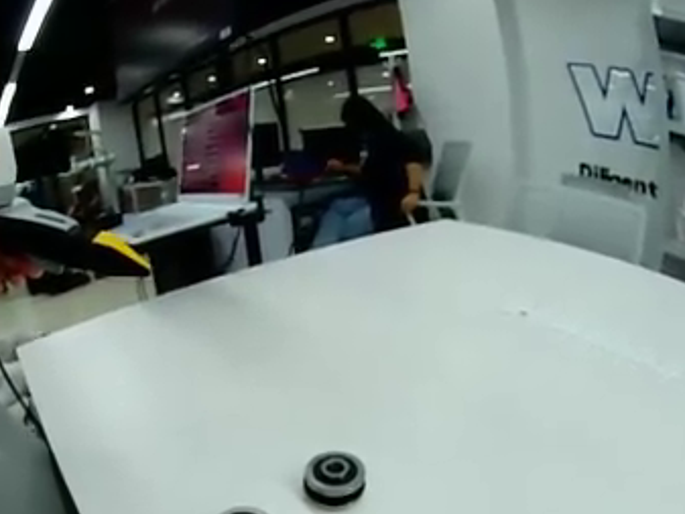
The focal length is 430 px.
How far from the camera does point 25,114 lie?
3.903 m

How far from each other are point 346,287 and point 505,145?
2.078 metres

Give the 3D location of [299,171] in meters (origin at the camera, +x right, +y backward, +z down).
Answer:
(-0.239, -2.571, -0.518)

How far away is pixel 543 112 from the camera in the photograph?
2261 mm

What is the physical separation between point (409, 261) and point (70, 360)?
24.84 inches

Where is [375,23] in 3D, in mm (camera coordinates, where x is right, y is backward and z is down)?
(384, -3263, -1976)

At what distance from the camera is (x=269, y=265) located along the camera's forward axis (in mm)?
837

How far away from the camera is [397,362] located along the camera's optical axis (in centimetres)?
45.3

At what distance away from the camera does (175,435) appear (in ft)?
1.055

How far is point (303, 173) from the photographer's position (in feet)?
8.309

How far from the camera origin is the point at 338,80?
366.4cm

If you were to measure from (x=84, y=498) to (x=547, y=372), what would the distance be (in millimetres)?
470

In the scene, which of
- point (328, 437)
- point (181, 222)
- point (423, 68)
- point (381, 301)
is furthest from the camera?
point (423, 68)

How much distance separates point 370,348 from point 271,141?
2.508 meters

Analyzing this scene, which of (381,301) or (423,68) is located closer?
(381,301)

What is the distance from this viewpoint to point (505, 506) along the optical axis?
254 mm

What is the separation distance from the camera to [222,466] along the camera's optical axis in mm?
289

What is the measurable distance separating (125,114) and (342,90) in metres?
2.745

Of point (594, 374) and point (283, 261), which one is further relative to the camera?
point (283, 261)

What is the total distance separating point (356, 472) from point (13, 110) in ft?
17.570

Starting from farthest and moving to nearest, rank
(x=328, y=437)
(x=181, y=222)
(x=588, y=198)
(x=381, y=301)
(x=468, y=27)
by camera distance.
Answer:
(x=468, y=27), (x=588, y=198), (x=181, y=222), (x=381, y=301), (x=328, y=437)

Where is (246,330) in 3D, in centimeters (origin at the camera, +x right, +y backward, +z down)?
(-12.2, -53.8, 9.4)

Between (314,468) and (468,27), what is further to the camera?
(468,27)
